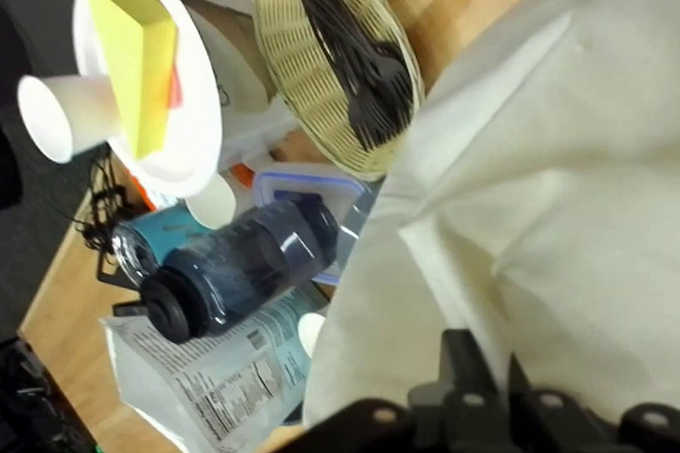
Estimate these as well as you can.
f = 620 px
I'd like to know the width of the paper cup at column 67, row 104. (Unit: m)
Answer: 0.090 metres.
Depth of the paper cup at column 67, row 104 from the viewer (m)?
Answer: 0.580 metres.
